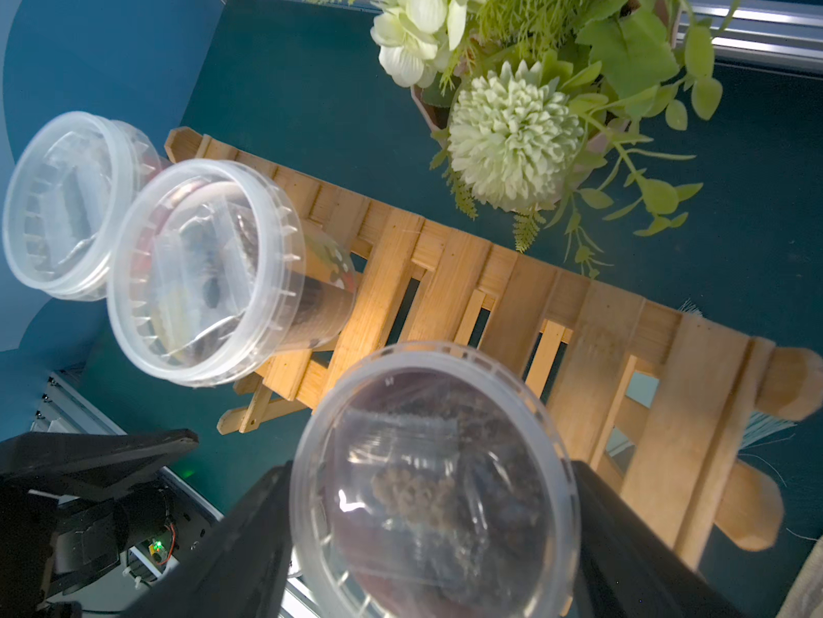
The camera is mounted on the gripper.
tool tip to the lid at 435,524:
1.6 centimeters
